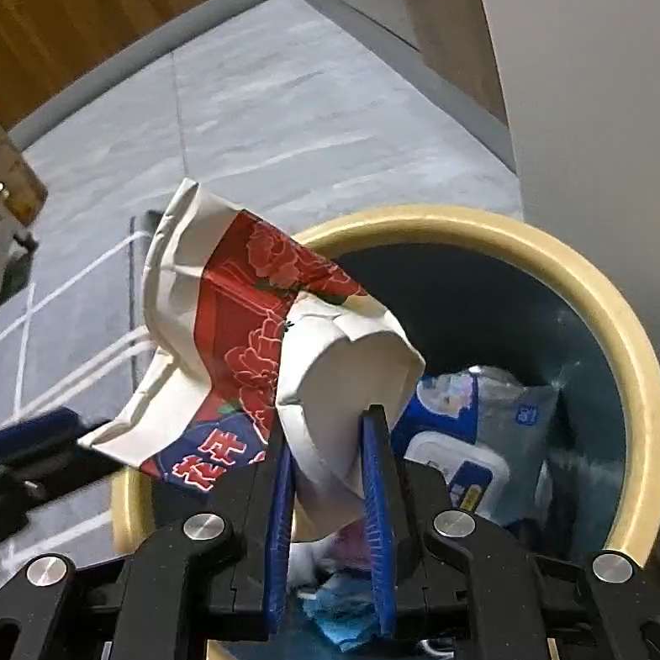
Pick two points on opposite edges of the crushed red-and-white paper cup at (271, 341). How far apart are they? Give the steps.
Real size ≈ 6.5 cm
Opposite edges: (209, 488), (310, 250)
Size in the image = √((310 - 209)² + (488 - 250)²) = 259 px
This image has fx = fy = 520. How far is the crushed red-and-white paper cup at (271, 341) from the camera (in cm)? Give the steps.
Distance from the camera = focal length · real size / size in the image = 520 · 6.5 / 259 = 13.1 cm
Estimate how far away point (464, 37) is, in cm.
51.9
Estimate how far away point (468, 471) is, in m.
0.276
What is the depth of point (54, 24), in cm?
131.8
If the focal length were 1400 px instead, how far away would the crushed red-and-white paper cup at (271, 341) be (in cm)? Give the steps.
Distance from the camera = focal length · real size / size in the image = 1400 · 6.5 / 259 = 35.1 cm
